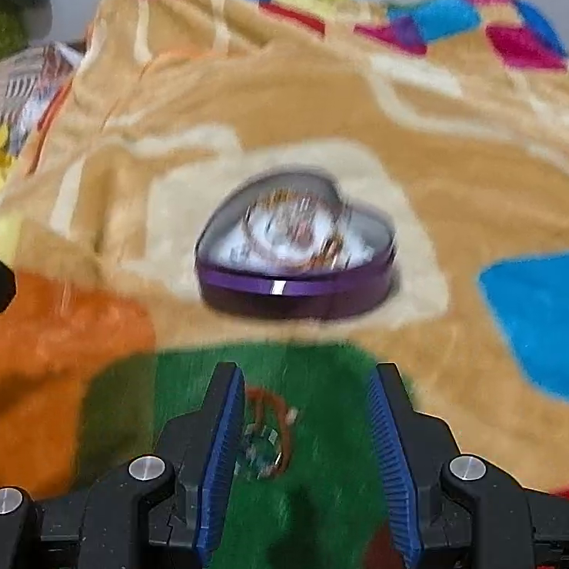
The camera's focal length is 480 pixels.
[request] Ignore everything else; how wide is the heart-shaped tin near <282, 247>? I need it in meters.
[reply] Probably around 0.10 meters.
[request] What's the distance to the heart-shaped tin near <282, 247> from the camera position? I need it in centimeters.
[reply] 25 centimeters.
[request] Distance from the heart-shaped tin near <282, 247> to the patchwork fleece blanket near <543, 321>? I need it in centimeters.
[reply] Roughly 14 centimeters in a straight line.
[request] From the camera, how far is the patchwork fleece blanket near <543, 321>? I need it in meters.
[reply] 0.22 meters.
